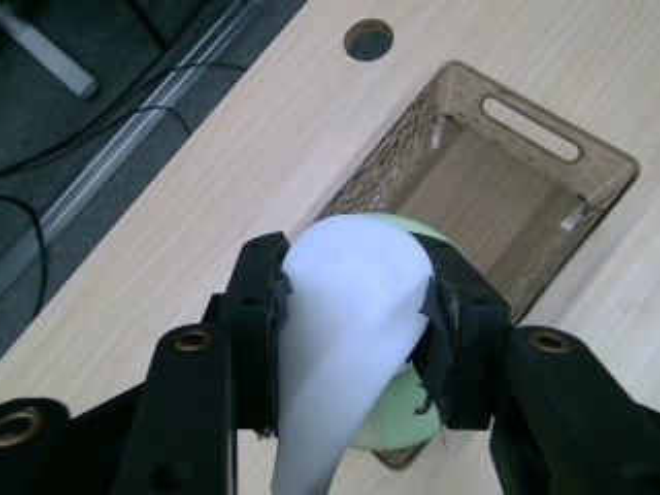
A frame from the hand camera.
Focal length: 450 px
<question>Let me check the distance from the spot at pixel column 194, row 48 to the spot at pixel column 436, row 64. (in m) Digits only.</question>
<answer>1.04</answer>
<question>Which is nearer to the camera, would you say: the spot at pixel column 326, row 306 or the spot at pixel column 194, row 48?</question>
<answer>spot at pixel column 326, row 306</answer>
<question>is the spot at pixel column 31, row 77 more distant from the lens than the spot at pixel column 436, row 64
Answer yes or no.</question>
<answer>yes</answer>
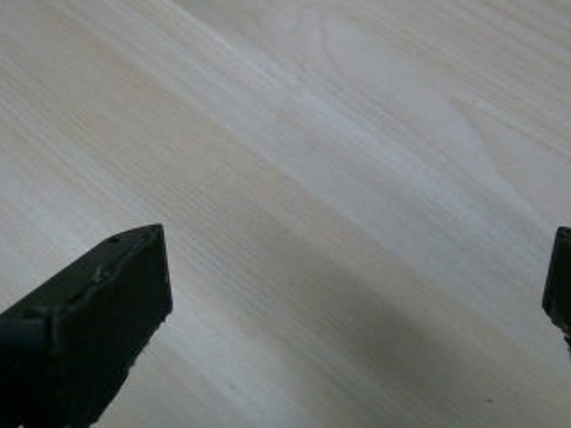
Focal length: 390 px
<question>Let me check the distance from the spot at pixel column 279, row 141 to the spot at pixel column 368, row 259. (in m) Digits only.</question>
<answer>0.06</answer>
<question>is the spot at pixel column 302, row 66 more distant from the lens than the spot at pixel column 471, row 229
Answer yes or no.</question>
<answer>yes</answer>
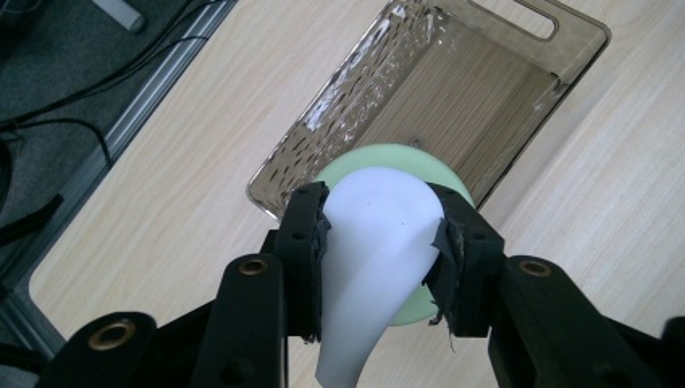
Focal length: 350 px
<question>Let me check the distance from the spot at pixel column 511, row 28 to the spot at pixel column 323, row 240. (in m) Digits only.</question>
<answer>0.31</answer>
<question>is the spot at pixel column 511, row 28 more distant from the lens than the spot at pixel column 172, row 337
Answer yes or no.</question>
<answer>yes</answer>
